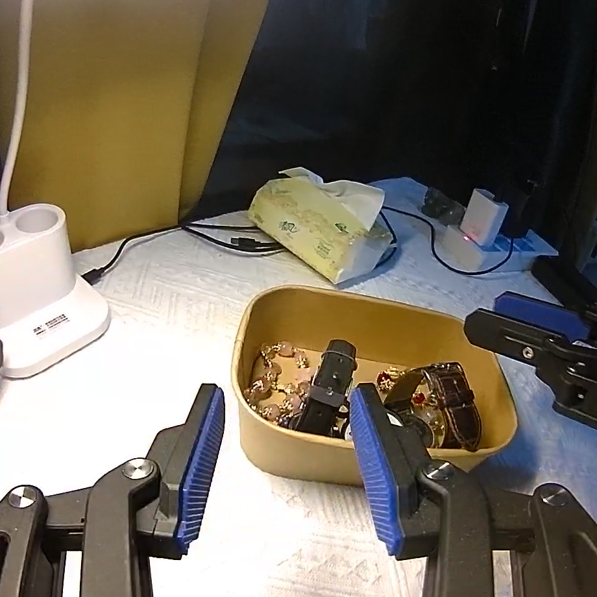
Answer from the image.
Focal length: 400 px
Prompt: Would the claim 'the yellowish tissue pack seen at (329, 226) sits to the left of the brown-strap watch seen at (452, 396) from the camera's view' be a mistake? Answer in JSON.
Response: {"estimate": "no"}

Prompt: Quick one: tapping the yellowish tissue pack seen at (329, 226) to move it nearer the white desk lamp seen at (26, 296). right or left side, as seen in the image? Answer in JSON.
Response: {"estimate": "right"}

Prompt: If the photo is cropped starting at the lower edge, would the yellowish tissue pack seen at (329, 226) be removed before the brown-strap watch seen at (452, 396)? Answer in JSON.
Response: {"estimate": "no"}

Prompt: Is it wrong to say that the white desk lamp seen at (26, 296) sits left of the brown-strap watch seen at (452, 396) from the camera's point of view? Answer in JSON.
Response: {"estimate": "no"}

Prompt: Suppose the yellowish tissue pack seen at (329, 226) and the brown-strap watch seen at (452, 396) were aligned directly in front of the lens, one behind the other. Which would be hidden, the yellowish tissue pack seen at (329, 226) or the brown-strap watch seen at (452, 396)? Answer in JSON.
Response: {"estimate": "the yellowish tissue pack"}

